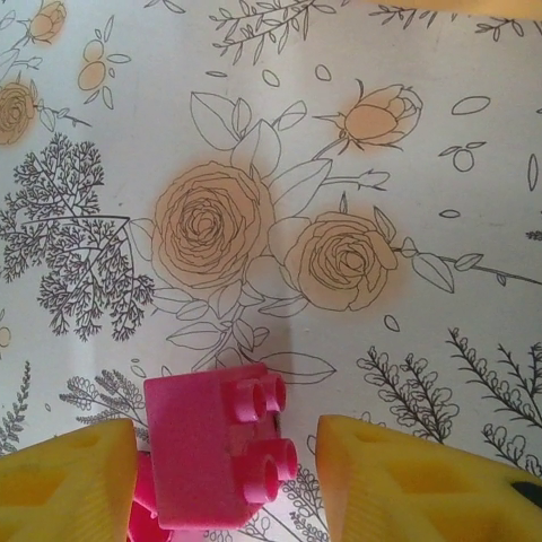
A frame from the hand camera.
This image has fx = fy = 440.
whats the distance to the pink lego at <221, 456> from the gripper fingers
From the end effector fingertips to the pink lego at <221, 456> it is 0.6 cm.
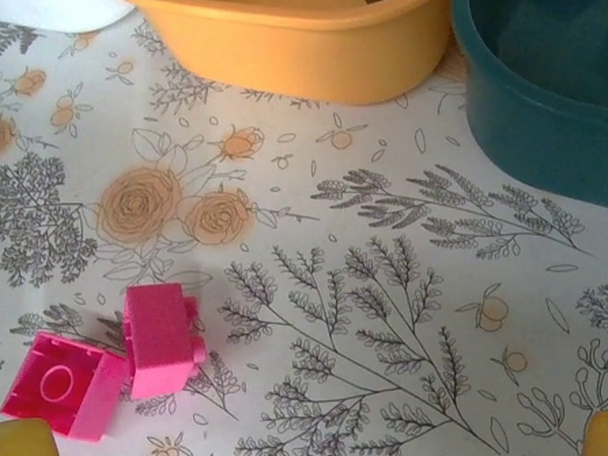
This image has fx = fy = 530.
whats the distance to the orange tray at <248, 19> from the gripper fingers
From the end effector fingertips to the orange tray at <248, 19> it is 15.5 cm.
